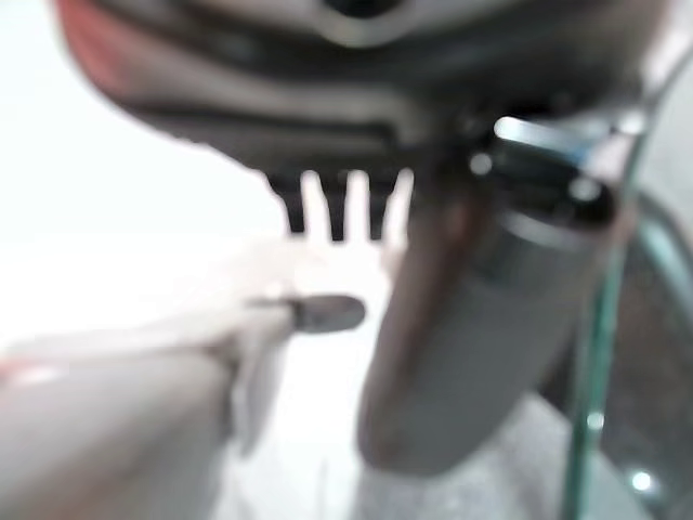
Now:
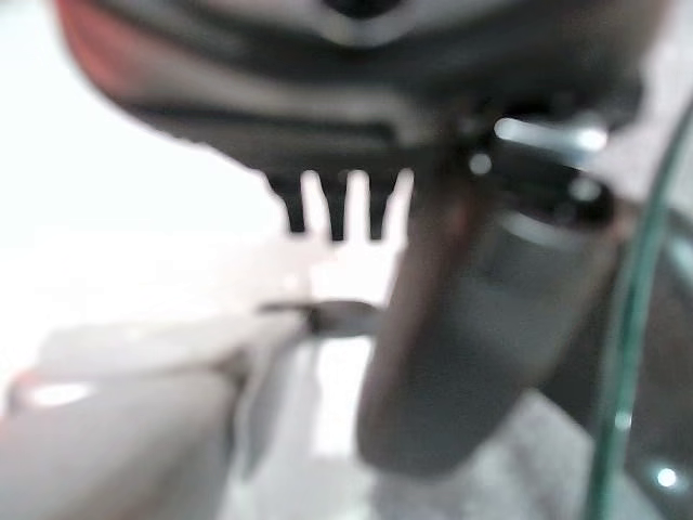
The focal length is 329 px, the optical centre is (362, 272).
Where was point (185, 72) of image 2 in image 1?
on the gripper
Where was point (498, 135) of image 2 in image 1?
on the gripper
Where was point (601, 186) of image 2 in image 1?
on the gripper
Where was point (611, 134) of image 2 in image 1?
on the gripper
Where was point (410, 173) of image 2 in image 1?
on the gripper
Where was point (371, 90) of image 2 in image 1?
on the gripper
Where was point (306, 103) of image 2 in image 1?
on the gripper
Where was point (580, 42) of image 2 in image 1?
on the gripper
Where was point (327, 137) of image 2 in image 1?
on the gripper
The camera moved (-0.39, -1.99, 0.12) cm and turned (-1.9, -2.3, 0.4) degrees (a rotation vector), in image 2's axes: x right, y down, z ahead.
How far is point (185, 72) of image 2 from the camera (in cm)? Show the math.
In image 1: it moves with the camera, so can't triangulate
Depth ≈ 4.3 cm
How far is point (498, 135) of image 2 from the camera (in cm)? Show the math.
In image 1: it moves with the camera, so can't triangulate
Depth ≈ 5.0 cm
